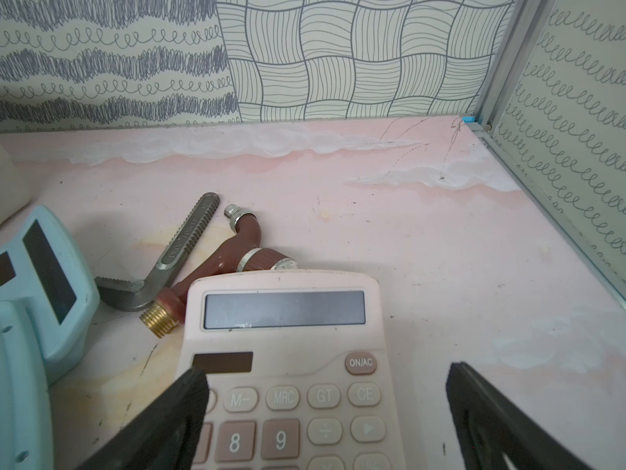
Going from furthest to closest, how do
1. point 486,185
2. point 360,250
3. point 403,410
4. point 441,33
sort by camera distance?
point 441,33 → point 486,185 → point 360,250 → point 403,410

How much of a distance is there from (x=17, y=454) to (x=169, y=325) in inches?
2.94

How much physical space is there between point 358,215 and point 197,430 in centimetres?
20.4

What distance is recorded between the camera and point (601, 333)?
0.180 meters

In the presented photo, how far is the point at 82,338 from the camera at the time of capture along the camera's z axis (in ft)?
0.565

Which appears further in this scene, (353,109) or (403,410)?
(353,109)

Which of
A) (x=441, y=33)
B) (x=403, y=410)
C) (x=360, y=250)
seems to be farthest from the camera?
(x=441, y=33)

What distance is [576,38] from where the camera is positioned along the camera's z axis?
0.924 ft

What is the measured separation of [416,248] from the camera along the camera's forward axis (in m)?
0.232

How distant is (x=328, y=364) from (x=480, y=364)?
10.4cm

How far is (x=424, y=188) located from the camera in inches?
11.21

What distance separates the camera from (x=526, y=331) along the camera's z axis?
0.182 m

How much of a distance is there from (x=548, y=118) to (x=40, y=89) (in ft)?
2.241

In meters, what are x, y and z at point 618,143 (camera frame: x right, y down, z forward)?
(0.308, -0.085, 0.248)

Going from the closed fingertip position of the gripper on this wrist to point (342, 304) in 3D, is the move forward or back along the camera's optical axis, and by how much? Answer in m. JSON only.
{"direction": "forward", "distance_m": 0.069}

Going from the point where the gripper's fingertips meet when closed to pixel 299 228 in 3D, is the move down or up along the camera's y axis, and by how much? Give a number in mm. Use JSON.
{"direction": "up", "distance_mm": 55}

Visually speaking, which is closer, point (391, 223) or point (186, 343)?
point (186, 343)

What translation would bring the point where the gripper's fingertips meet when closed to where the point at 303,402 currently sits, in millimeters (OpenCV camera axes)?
(-10, 34, 46)

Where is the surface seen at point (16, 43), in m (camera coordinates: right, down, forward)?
(-0.366, -0.221, 0.337)

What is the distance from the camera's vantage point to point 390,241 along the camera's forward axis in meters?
0.238

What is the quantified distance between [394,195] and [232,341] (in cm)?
20.6

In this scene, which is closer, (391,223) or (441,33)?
(391,223)

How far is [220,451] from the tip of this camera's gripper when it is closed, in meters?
0.076

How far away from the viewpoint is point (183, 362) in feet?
0.497

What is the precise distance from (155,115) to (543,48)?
1.793ft

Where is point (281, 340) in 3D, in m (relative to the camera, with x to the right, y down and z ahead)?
(-0.018, 0.057, 0.156)

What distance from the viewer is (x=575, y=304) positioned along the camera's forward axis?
0.194 metres
